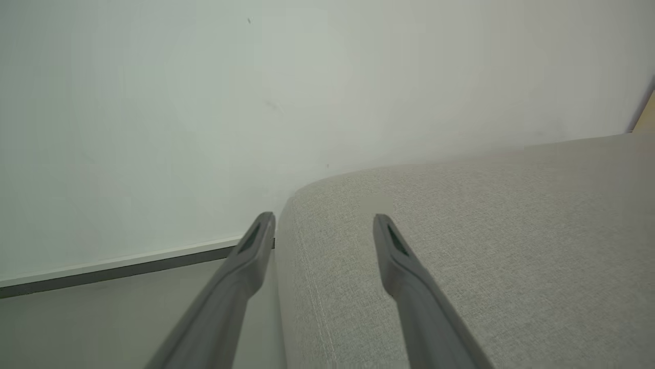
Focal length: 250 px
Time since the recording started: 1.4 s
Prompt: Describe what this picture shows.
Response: Two gripper fingers point towards a rounded, fabric-covered piece of furniture in front of a plain, pale wall.

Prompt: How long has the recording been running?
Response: 1.4 seconds

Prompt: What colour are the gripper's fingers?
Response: Grey

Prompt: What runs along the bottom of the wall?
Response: A dark strip runs along the bottom of the wall, next to the floor.

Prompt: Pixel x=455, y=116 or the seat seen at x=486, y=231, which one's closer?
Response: seat seen at x=486, y=231

